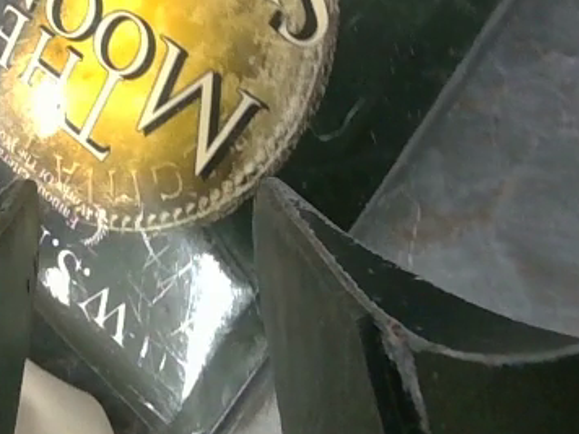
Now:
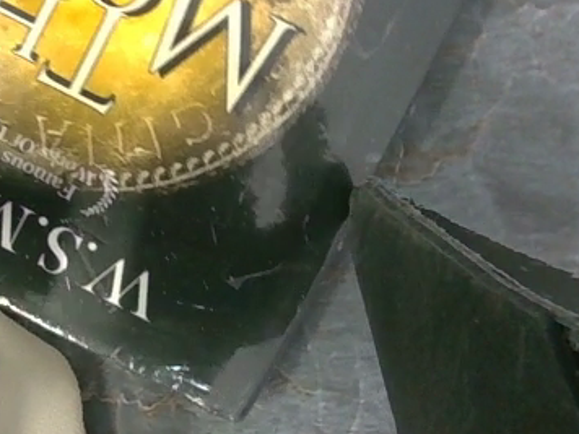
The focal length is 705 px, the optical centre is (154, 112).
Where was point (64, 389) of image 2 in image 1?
[98, 429]
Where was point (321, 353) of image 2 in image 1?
hidden
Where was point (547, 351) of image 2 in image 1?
on the gripper
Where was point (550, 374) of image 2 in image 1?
on the gripper
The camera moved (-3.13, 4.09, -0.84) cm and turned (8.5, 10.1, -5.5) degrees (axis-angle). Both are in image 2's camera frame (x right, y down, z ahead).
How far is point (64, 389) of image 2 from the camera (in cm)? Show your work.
Same point in image 1: (98, 429)
Lens distortion: small
Without the rotation = (98, 429) rotated by (-8.5, -10.1, 5.5) degrees = (-81, 565)
Disparity in y = 565 − 389 = 176 px
Pixels from centre = 565 − 112 = 453 px
Depth = (focal length × move down − pixels from centre × move ahead) ÷ disparity = (705 × 4.09 − 453 × (-0.84)) ÷ 176 = (2883.45 − (-380.52)) ÷ 176 = 3263.97 ÷ 176 = 18.5 cm
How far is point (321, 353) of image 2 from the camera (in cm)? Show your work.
Same point in image 1: hidden, so can't triangulate
Depth ≈ 16.7 cm
